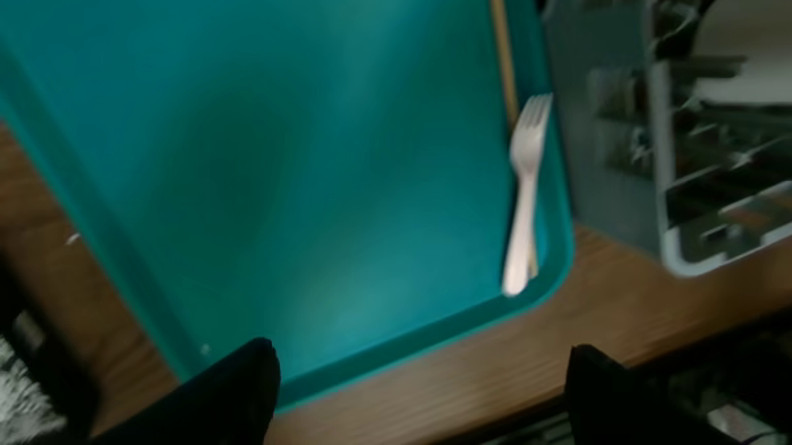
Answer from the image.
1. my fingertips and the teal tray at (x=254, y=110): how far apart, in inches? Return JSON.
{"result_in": 8.5}
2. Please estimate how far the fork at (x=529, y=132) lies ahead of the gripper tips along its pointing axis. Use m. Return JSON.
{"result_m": 0.215}
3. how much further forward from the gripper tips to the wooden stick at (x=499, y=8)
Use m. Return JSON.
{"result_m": 0.232}
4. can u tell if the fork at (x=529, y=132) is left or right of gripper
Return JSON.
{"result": "right"}
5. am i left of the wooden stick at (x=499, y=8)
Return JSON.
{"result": true}
